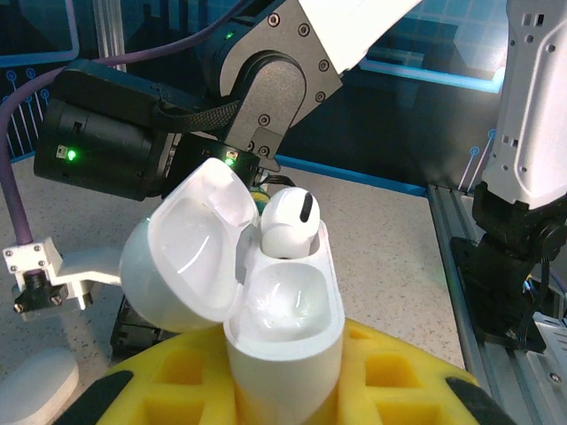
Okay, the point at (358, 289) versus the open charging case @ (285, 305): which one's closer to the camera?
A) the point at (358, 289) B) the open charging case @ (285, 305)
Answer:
B)
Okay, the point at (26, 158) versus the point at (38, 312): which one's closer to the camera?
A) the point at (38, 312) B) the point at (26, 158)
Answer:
A)
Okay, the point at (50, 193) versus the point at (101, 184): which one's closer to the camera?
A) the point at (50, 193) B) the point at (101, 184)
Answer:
B)
